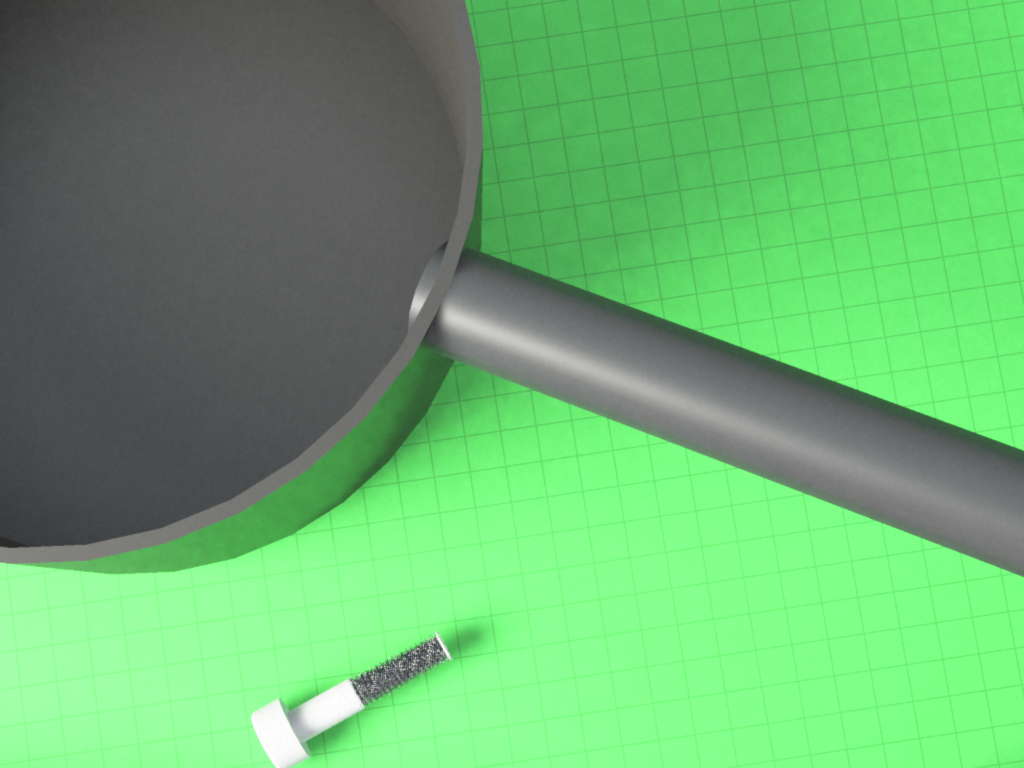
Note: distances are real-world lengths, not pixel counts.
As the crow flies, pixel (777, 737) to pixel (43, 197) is 21.5 centimetres.
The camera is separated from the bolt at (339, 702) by 45.7 centimetres.
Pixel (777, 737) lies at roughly 46.7 centimetres from the camera.
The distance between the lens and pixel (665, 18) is 49.1 centimetres.
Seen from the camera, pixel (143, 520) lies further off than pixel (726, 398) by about 9.9 centimetres.
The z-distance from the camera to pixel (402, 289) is 47.8 centimetres.
